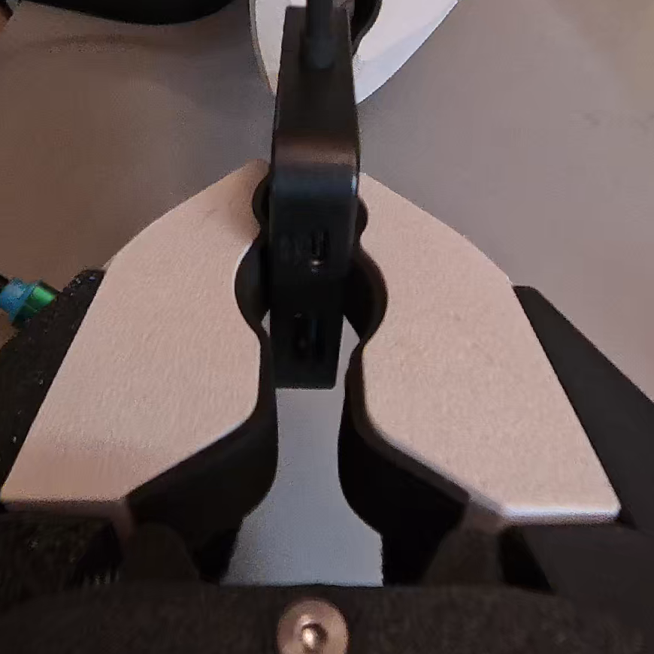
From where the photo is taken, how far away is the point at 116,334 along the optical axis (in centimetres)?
8.4

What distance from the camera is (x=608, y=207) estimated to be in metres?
0.231

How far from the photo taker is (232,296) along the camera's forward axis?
91mm

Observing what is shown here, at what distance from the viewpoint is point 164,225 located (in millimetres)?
103

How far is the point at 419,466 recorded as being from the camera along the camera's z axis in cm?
7.2

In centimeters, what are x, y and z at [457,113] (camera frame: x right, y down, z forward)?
(5.8, -9.7, 25.7)

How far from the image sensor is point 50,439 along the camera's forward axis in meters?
0.072

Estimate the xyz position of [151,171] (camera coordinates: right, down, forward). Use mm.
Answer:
(-78, -70, 257)

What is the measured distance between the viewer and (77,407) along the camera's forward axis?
0.247 ft

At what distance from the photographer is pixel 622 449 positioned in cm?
7.4

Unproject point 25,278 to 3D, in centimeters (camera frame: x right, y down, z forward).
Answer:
(-12.0, -2.2, 23.8)

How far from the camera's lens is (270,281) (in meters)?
0.104
